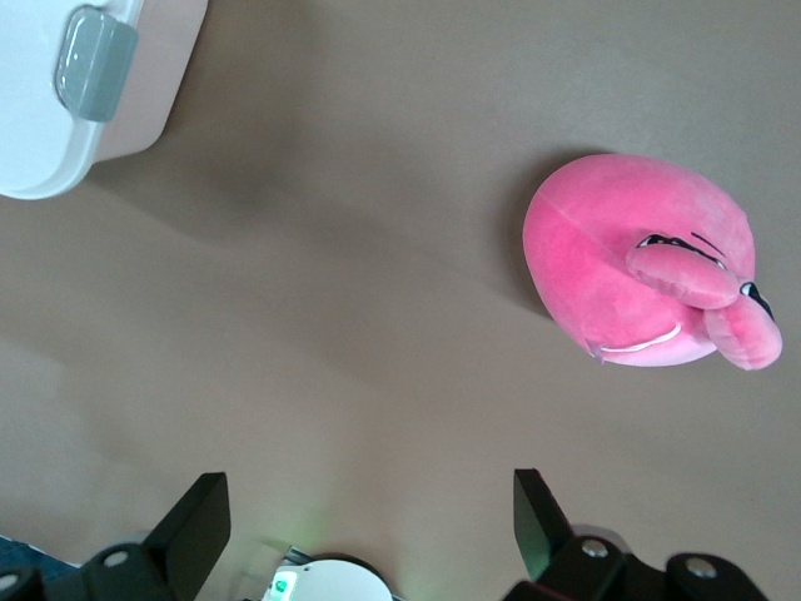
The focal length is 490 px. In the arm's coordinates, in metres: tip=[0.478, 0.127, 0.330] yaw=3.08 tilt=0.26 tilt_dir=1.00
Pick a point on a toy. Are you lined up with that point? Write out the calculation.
Toy: at (638, 277)
Going straight down, the gripper lands at: (432, 250)
Offset right in the picture: about 0.139 m
Offset up in the picture: about 0.024 m (measured parallel to the ground, though from here the point appears below the landing spot)
Picture right, in the arm's axes = (cos(yaw), sin(yaw)) = (cos(3.08), sin(3.08)) = (-0.998, 0.062)
Picture up, in the arm's axes = (-sin(yaw), cos(yaw)) = (-0.062, -0.998)
Move = offset right * picture right + offset up * picture up = 0.139 * (-0.998, 0.062) + 0.024 * (-0.062, -0.998) = (-0.140, -0.015) m
New position = tip + move = (0.478, 0.127) + (-0.140, -0.015) = (0.338, 0.112) m
Length of the move = sqrt((-0.140)^2 + (-0.015)^2) = 0.141 m
Lined up (within 0.02 m)? 0.141 >= 0.02, so no
